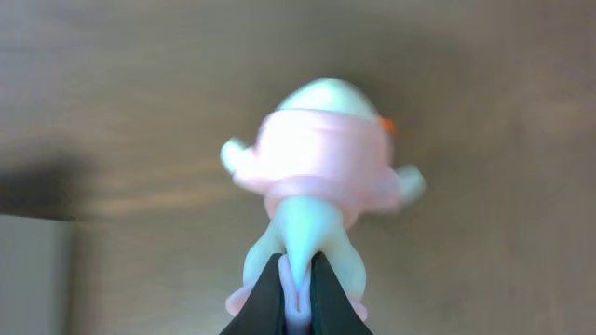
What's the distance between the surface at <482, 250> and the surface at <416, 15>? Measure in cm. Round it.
24 centimetres
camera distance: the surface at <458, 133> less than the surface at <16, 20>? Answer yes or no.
Yes.
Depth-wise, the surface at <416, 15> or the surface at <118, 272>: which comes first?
The surface at <118, 272>.
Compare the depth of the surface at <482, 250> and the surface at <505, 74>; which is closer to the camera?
The surface at <482, 250> is nearer the lens.
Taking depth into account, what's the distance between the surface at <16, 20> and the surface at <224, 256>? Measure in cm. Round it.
approx 39 centimetres
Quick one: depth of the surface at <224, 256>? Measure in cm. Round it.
The surface at <224, 256> sits about 26 centimetres away.
